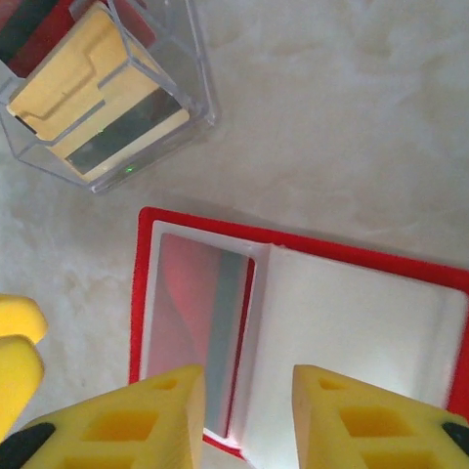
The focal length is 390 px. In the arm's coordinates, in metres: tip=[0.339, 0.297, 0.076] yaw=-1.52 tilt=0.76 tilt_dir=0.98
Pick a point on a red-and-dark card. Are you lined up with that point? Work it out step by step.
Red-and-dark card: pixel (17, 23)
Where the gripper would land, going straight down: (345, 332)
Gap right in the picture ≈ -0.143 m
Gap up in the picture ≈ 0.136 m
Picture right, in the arm's axes = (cos(yaw), sin(yaw)) = (cos(-1.52), sin(-1.52)) = (0.051, -0.999)
Picture up, in the arm's axes = (-sin(yaw), cos(yaw)) = (0.999, 0.051)
Move = gap right * picture right + gap up * picture up = -0.143 * (0.051, -0.999) + 0.136 * (0.999, 0.051) = (0.129, 0.150) m
Goal = tip + move = (0.339, 0.297) + (0.129, 0.150) = (0.468, 0.447) m
Length of the move = sqrt(0.129^2 + 0.150^2) = 0.198 m
Lined up (within 0.02 m)? 0.198 >= 0.02, so no
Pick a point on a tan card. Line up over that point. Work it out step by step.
Tan card: pixel (91, 88)
Where the gripper would land, going straight down: (345, 332)
Gap right in the picture ≈ -0.109 m
Gap up in the picture ≈ 0.103 m
Picture right, in the arm's axes = (cos(yaw), sin(yaw)) = (cos(-1.52), sin(-1.52)) = (0.051, -0.999)
Picture up, in the arm's axes = (-sin(yaw), cos(yaw)) = (0.999, 0.051)
Move = gap right * picture right + gap up * picture up = -0.109 * (0.051, -0.999) + 0.103 * (0.999, 0.051) = (0.097, 0.114) m
Goal = tip + move = (0.339, 0.297) + (0.097, 0.114) = (0.436, 0.411) m
Length of the move = sqrt(0.097^2 + 0.114^2) = 0.150 m
Lined up before moving (within 0.02 m)? 0.150 >= 0.02, so no
